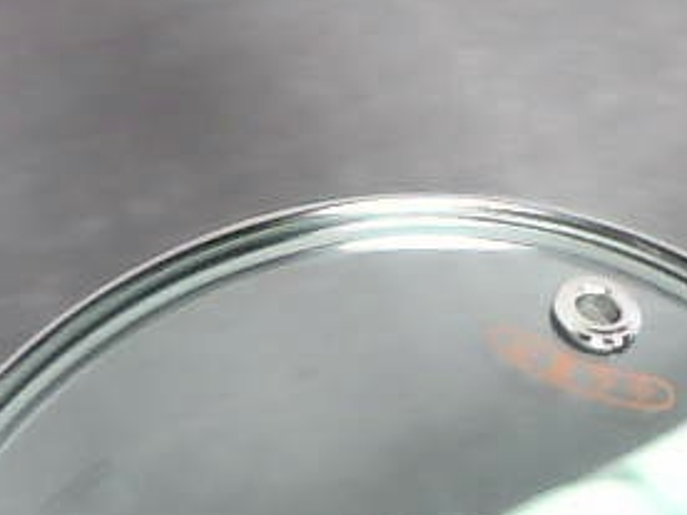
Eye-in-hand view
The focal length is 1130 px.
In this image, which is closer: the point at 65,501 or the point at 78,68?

the point at 65,501

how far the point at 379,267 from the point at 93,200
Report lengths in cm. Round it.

roughly 26 centimetres

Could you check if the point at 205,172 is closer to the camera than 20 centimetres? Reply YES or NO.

NO

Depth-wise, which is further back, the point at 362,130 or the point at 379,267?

the point at 362,130

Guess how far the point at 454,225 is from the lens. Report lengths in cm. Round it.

roughly 18 centimetres

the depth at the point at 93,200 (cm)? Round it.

roughly 42 centimetres

